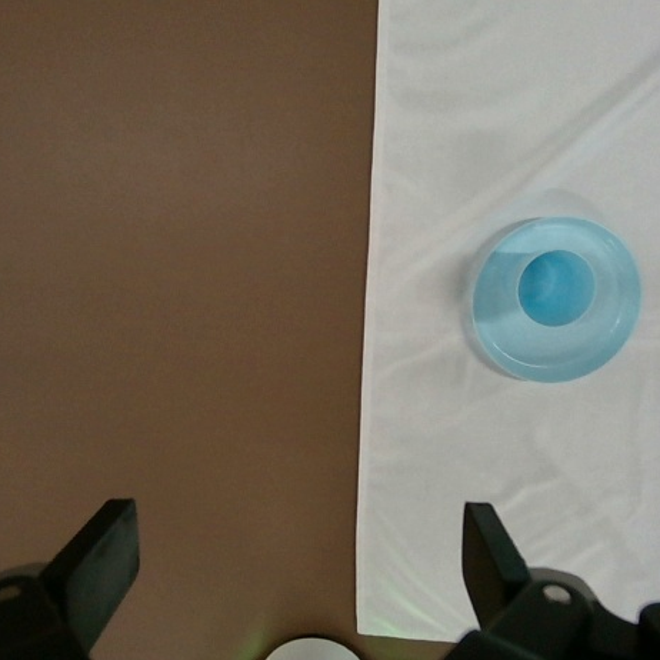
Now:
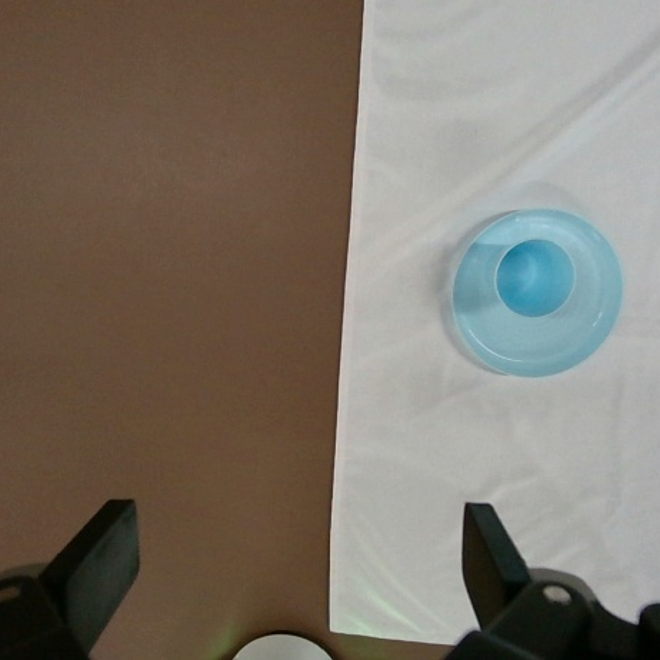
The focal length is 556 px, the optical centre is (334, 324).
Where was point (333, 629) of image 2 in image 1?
[361, 631]
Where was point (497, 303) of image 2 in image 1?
[518, 312]
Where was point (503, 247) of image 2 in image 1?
[522, 256]
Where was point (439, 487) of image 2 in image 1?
[462, 492]
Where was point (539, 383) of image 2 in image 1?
[559, 388]
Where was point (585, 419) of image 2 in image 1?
[604, 421]
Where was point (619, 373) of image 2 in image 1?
[638, 376]
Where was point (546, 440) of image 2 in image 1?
[567, 443]
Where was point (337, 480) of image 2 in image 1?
[362, 487]
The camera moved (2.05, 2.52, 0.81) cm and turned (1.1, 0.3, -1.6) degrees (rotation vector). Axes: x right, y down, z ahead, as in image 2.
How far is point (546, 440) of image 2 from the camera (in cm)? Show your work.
In image 1: (567, 443)
Lens distortion: small
With the camera's turn undone = (567, 443) rotated by (-1.1, -0.3, 1.6) degrees = (561, 460)
Disparity in y = 460 - 440 = 20 px
Pixels from centre = 460 - 324 = 136 px
Depth = (focal length * move down - pixels from centre * move ahead) / disparity = (556 * 2.52 - 136 * 0.81) / 20 = (1401.12 - 110.16) / 20 = 1290.96 / 20 = 64.5 cm
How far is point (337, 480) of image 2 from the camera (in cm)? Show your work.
In image 1: (362, 487)
Lens distortion: small
With the camera's turn undone = (362, 487) rotated by (-1.1, -0.3, 1.6) degrees = (355, 499)
Disparity in y = 499 - 480 = 19 px
Pixels from centre = 499 - 324 = 175 px
Depth = (focal length * move down - pixels from centre * move ahead) / disparity = (556 * 2.52 - 175 * 0.81) / 19 = (1401.12 - 141.75) / 19 = 1259.37 / 19 = 66.3 cm
